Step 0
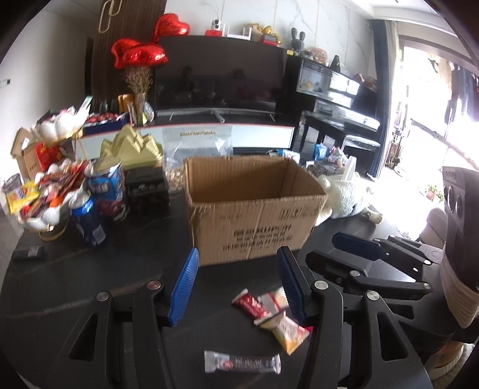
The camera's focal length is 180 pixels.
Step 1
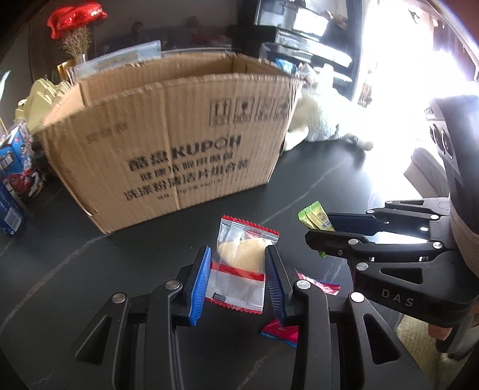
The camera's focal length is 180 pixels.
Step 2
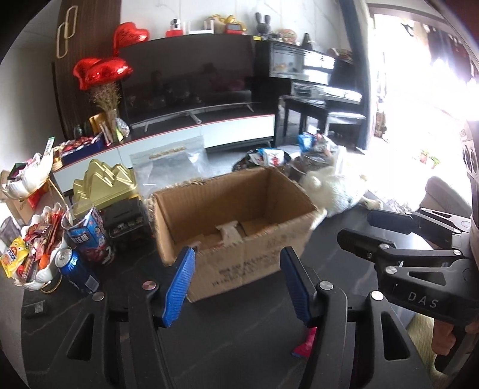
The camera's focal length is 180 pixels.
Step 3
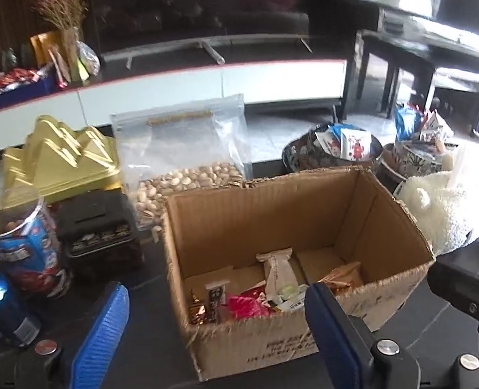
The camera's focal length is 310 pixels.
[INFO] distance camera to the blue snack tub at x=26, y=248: 29 cm
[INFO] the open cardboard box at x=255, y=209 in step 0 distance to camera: 26 cm
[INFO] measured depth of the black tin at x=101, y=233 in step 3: 37 cm
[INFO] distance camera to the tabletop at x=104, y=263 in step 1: 16 cm
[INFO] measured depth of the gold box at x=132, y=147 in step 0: 42 cm
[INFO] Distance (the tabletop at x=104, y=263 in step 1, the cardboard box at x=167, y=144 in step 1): 15 cm
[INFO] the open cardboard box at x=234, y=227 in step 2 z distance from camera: 40 cm
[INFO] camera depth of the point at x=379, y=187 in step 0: 177 cm
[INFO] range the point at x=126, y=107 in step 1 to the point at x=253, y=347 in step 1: 22 cm
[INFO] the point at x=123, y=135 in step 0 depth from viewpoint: 40 cm
